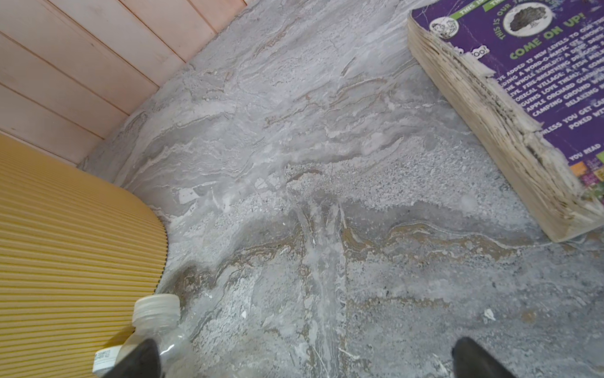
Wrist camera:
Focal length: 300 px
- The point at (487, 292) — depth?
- 7.8 in
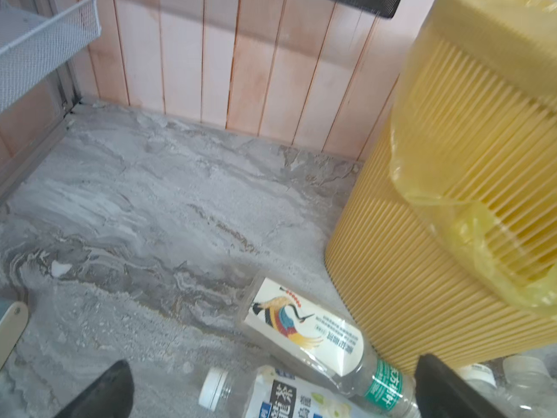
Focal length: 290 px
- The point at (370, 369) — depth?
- 11.0 in
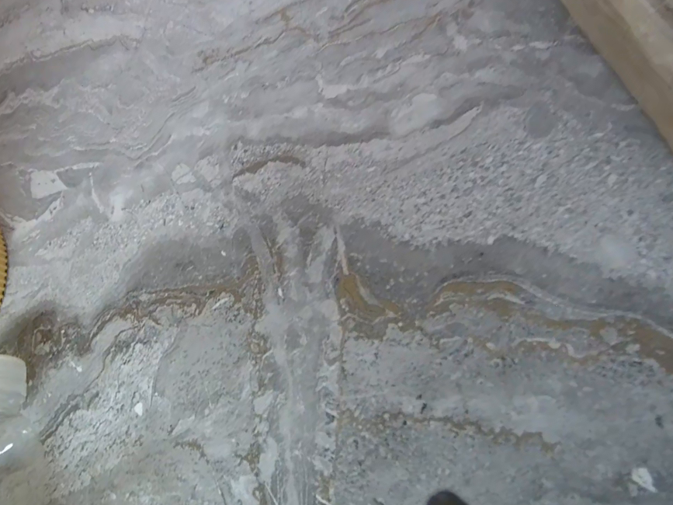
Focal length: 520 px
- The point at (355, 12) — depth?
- 11.2 in
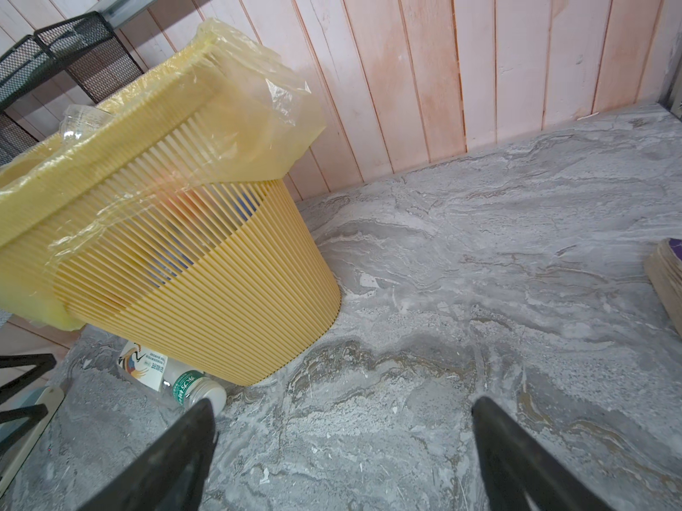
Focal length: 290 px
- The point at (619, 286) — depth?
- 11.1 in
